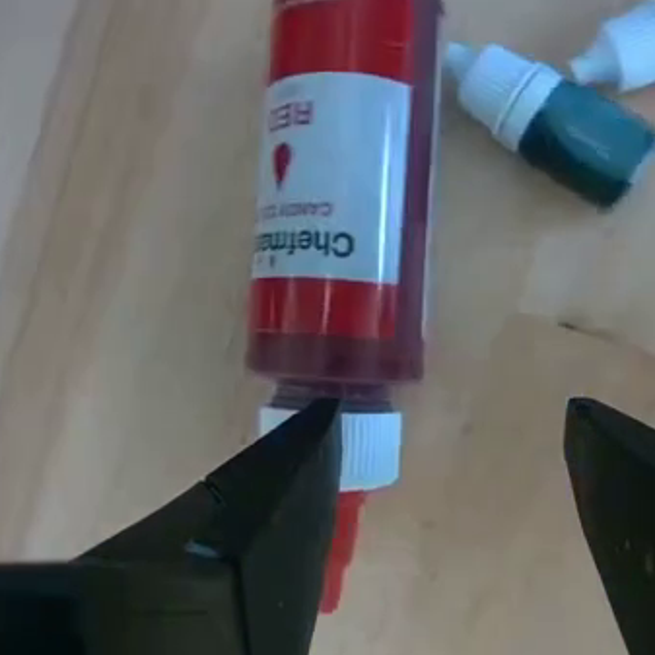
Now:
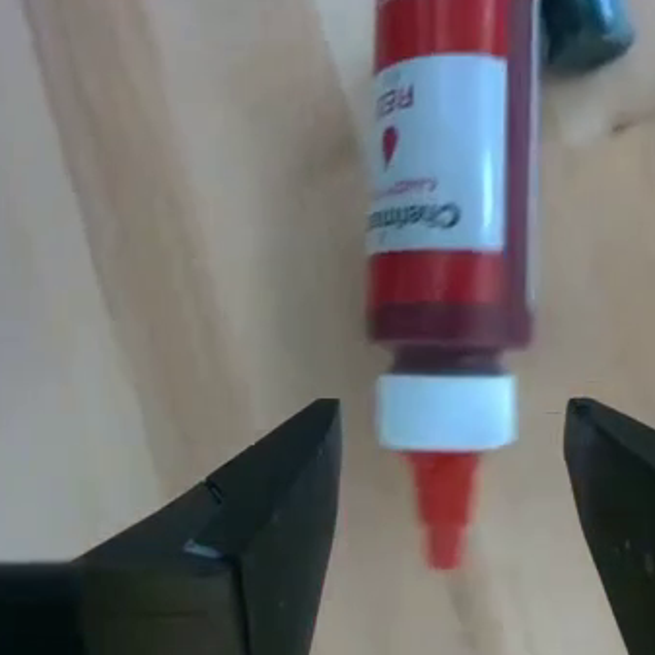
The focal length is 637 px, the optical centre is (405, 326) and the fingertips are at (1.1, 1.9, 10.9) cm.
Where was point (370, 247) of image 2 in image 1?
[257, 271]
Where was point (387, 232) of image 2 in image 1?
[277, 256]
